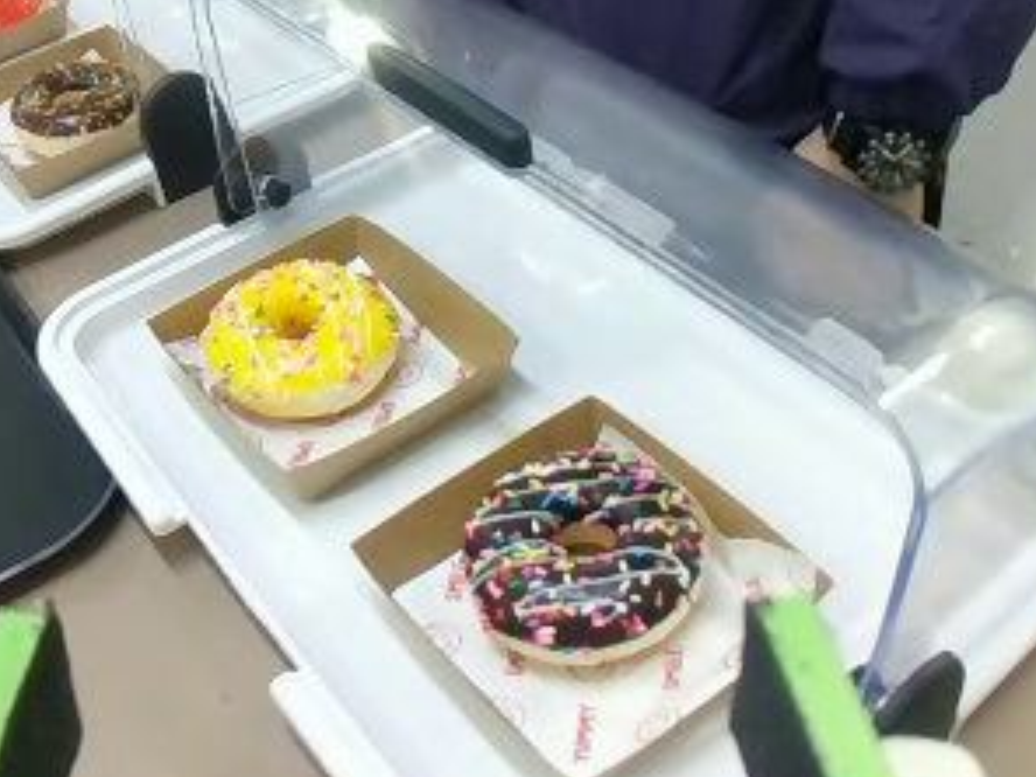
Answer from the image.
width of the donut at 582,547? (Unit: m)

Roughly 0.090 metres.

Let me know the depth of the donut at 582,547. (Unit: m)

Roughly 0.460 metres.

